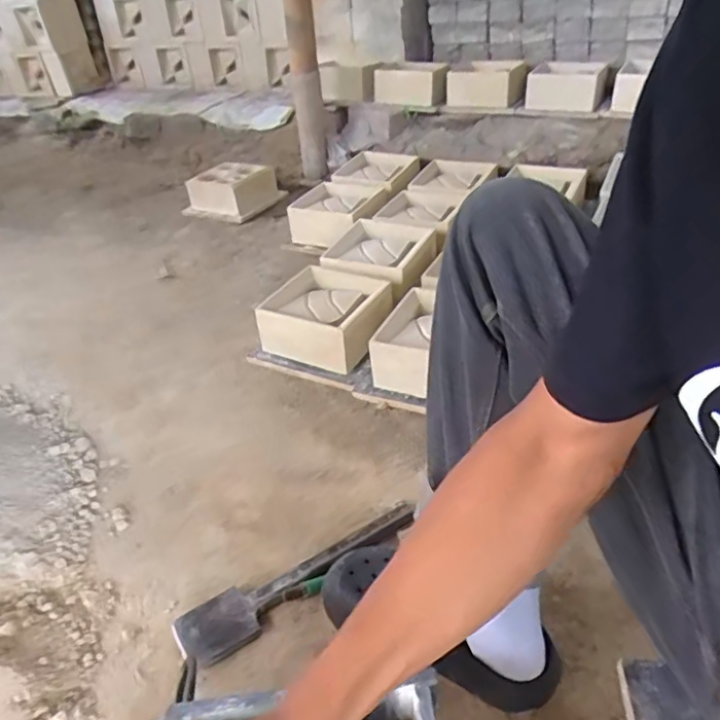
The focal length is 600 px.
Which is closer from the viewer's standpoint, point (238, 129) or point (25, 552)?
point (25, 552)

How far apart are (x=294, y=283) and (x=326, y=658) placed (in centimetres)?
97.6

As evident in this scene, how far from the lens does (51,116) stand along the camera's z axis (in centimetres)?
249.5

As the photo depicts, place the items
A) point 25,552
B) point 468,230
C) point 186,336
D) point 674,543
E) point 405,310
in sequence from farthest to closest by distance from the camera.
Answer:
point 186,336, point 405,310, point 25,552, point 468,230, point 674,543

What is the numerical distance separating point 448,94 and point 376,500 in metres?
1.706

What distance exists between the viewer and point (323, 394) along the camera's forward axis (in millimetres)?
1134

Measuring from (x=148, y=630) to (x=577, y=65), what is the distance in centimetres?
206.6

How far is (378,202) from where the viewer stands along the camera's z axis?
5.597 ft

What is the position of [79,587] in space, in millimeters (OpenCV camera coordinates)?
(-381, 309, 809)

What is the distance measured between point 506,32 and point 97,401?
6.365 feet

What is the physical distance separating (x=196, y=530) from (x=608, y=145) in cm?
162.5

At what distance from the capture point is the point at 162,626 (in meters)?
0.742

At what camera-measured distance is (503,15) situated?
7.119 feet

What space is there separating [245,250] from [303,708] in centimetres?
153.5

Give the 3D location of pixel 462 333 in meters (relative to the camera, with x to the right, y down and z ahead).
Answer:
(0.095, -0.024, 0.550)

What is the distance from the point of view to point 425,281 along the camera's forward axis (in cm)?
122.8

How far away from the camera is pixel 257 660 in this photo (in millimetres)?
696

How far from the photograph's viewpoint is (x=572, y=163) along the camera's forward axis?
1880mm

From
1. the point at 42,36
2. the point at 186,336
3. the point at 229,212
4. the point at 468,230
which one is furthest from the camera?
the point at 42,36

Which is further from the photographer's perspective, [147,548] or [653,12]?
[653,12]

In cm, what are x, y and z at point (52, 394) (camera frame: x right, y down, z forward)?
(-58.5, 6.6, 113.5)

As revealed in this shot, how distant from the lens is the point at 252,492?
0.935m

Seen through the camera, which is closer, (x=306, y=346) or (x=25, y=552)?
(x=25, y=552)
